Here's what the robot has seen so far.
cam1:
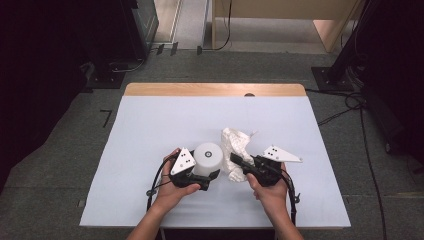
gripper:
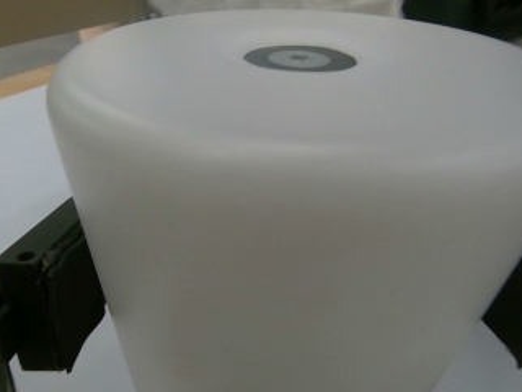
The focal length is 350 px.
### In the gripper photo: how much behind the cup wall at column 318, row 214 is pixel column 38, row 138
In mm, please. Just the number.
237

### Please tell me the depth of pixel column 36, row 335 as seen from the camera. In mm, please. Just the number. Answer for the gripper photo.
67

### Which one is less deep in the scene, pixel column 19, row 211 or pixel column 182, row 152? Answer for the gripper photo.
pixel column 182, row 152

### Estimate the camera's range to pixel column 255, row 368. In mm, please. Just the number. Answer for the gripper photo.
60

